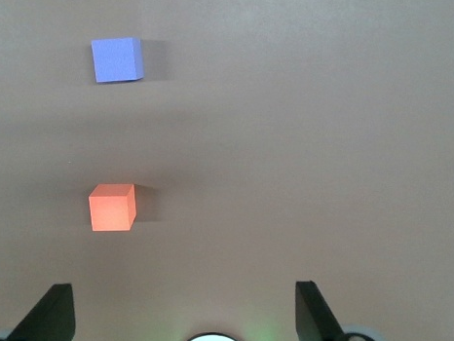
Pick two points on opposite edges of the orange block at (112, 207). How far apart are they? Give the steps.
Real span ≈ 7.7 cm
Edge pixels: (112, 184), (112, 230)
Apparent span = 230 - 184 = 46 px
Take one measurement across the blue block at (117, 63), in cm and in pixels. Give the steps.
Real span ≈ 5.9 cm
Edge pixels: (116, 39), (119, 81)
Apparent span = √((119 - 116)² + (81 - 39)²) = 42 px
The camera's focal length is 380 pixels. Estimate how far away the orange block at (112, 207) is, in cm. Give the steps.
Depth = focal length × real span / apparent span = 380 × 7.7 / 46 = 63.6 cm
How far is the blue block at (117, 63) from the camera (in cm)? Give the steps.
Depth = focal length × real span / apparent span = 380 × 5.9 / 42 = 53.4 cm
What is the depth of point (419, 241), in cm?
67.1
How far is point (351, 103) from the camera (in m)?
0.61
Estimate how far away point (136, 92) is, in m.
0.61
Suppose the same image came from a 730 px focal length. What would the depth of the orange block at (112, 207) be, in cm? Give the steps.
Depth = focal length × real span / apparent span = 730 × 7.7 / 46 = 122.2 cm
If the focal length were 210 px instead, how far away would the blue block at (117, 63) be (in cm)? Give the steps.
Depth = focal length × real span / apparent span = 210 × 5.9 / 42 = 29.5 cm
